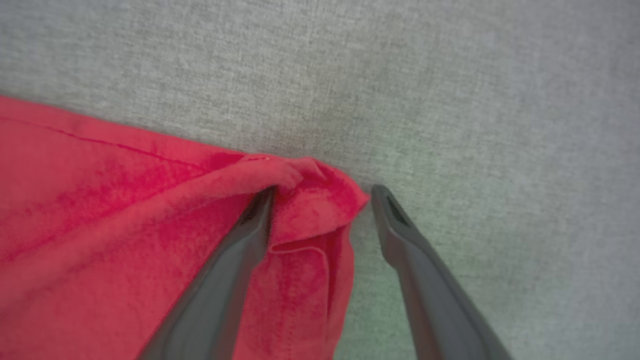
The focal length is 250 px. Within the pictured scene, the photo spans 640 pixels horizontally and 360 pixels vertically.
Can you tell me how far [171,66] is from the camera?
0.082 meters

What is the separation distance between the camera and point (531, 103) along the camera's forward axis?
0.329 feet

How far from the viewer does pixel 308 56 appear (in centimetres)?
8.7

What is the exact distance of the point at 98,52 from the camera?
0.079 metres

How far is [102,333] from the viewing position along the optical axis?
0.087 m

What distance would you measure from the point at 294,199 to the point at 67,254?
79 mm

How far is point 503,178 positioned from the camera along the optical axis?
0.334 ft

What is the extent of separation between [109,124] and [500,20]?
0.498 ft

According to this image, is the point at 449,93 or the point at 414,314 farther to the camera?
the point at 449,93

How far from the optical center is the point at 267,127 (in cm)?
8.7

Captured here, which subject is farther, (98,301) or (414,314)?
(98,301)

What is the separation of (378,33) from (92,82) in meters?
0.101

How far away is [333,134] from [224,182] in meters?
0.042

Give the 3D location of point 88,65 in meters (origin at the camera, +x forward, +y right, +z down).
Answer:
(0.078, -0.077, -0.038)

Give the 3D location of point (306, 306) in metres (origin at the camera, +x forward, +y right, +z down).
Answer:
(0.095, -0.005, 0.050)

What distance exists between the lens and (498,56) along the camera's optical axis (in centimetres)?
9.6

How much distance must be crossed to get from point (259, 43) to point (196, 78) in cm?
2.5

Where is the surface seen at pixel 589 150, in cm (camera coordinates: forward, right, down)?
(10.7, 12.4, -1.2)

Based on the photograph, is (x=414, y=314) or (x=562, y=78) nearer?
(x=414, y=314)

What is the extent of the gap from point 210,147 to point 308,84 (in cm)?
4.1

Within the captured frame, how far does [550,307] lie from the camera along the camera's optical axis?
0.115 meters
